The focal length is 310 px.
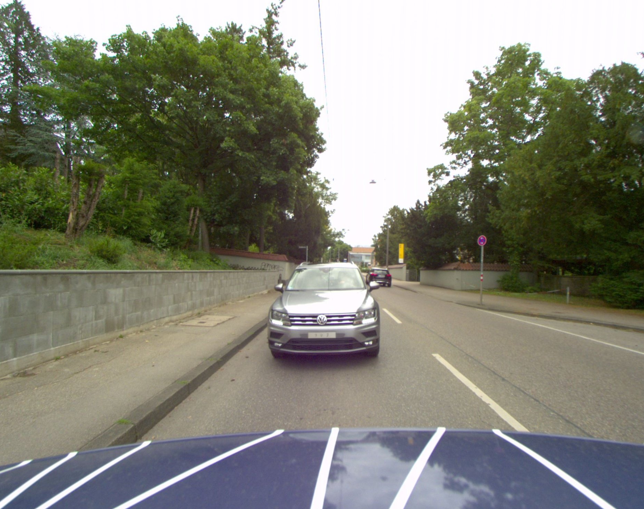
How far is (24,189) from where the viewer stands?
27.2 ft

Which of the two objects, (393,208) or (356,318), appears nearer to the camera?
(356,318)

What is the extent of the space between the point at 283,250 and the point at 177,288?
16.6 m

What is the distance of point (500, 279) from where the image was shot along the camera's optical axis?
21.9 m

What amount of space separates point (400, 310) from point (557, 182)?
7.73 meters

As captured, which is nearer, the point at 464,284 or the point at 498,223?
the point at 498,223

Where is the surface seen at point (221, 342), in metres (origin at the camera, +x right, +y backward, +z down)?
(-2.00, -6.34, 1.79)

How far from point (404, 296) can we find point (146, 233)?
1294 cm

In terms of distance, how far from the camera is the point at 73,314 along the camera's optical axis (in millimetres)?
4805

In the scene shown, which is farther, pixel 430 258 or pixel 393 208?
pixel 393 208

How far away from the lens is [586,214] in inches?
479

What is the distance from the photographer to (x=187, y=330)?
24.4ft

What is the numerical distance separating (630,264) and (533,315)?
19.3 feet

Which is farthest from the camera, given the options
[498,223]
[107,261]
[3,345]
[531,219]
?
[498,223]

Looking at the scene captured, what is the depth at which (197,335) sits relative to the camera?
6.95 metres

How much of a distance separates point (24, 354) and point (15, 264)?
1971 millimetres

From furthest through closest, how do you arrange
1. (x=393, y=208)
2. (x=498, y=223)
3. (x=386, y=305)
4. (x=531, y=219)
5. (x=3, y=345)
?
(x=393, y=208)
(x=498, y=223)
(x=531, y=219)
(x=386, y=305)
(x=3, y=345)

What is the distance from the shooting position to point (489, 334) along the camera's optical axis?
24.2 ft

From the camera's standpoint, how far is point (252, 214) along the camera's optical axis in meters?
18.3

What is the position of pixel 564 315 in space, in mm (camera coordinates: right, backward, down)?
(8726, -10765, 2213)

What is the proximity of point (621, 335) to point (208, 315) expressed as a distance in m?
11.5

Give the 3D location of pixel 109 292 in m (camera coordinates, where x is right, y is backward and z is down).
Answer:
(-3.64, -5.56, 0.67)

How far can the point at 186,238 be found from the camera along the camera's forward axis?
43.0 feet
